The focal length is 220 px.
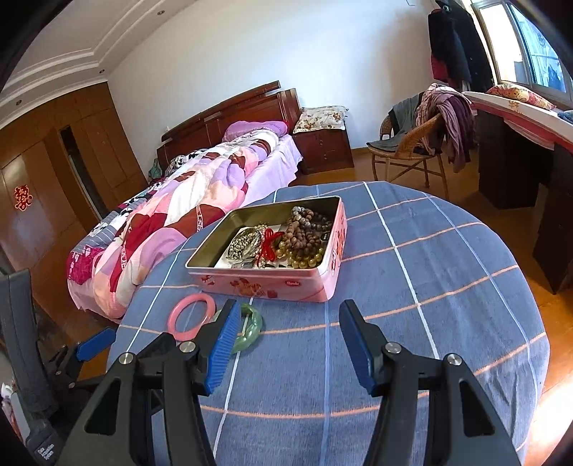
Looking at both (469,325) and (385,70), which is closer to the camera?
(469,325)

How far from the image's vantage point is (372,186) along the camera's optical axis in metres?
0.360

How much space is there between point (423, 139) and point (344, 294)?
1083 mm

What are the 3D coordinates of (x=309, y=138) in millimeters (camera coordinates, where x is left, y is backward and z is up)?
(-194, -1899, 1019)

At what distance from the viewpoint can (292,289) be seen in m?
0.224

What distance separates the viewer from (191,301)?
0.285m

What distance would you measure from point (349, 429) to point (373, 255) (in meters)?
0.192

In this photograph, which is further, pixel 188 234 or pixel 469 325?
pixel 188 234

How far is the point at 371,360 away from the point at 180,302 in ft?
0.938

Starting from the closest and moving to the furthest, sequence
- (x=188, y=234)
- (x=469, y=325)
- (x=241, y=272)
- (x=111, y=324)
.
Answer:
(x=469, y=325)
(x=241, y=272)
(x=188, y=234)
(x=111, y=324)

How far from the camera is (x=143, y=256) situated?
1.976 ft

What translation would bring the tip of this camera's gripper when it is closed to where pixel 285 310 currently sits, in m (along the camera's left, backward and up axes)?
(0.004, -0.100, -0.032)

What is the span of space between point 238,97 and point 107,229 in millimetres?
1891

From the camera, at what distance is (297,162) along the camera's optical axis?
1.895 m

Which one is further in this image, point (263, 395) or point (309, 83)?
point (309, 83)

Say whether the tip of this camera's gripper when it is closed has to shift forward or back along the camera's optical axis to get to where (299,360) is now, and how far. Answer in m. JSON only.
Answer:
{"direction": "forward", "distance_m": 0.049}

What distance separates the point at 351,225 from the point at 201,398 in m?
0.290

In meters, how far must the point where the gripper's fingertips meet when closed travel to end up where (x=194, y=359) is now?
0.071

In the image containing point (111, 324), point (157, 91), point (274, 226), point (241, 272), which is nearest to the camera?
point (241, 272)

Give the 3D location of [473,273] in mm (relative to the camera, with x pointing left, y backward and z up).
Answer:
(-192, -169, -28)

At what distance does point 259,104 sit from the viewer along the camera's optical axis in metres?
1.923

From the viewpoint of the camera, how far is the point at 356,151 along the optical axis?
7.220 feet

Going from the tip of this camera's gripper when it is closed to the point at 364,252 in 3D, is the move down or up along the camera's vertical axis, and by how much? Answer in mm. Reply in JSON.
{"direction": "up", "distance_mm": 30}

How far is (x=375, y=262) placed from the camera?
0.793 ft

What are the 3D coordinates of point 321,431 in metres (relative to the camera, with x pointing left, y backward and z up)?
(-0.024, -0.120, -0.138)

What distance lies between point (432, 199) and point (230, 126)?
221.5cm

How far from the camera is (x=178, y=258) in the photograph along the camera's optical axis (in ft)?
1.224
